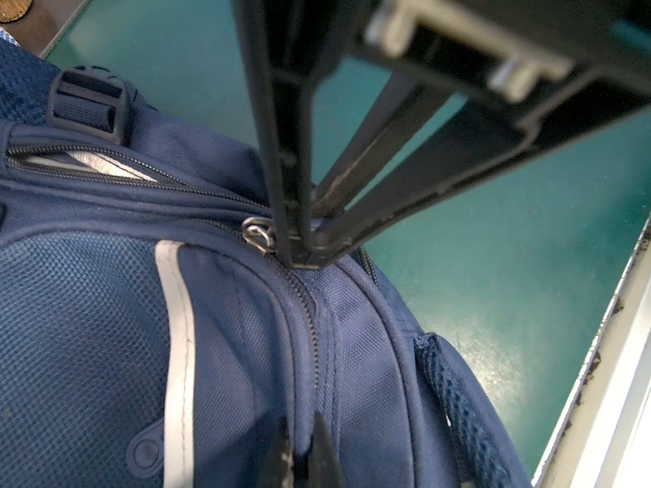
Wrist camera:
<question>Estimate the distance that separates point 459,233 and point 595,422.
1. 7.4 inches
2. 3.1 inches
3. 11.5 inches
4. 4.8 inches</question>
<answer>4.</answer>
<question>Estimate the distance that separates point 568,347 and point 187,374.
1. 3.6 inches
2. 2.4 inches
3. 8.4 inches
4. 5.5 inches</question>
<answer>3.</answer>
<question>Estimate the distance that separates point 235,186 and point 451,271.
1. 5.7 inches
2. 3.5 inches</question>
<answer>1.</answer>
<question>Determine whether point 568,347 is positioned farther from the camera than point 187,374.
1. Yes
2. No</question>
<answer>1.</answer>
<question>What is the distance between the camera and point 235,186?
1. 21.2 inches
2. 10.5 inches
3. 5.2 inches</question>
<answer>3.</answer>
